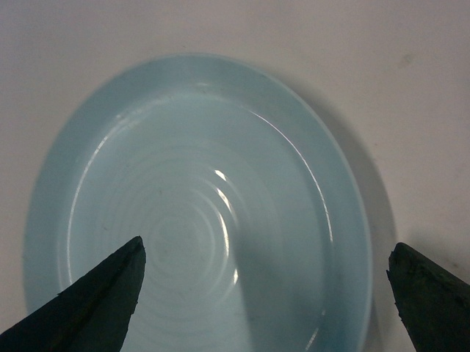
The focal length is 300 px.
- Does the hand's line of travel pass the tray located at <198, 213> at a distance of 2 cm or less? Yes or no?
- No.
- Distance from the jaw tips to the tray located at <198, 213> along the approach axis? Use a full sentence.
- The forward offset of the tray located at <198, 213> from the gripper's fingertips along the approach axis is 1.6 in.
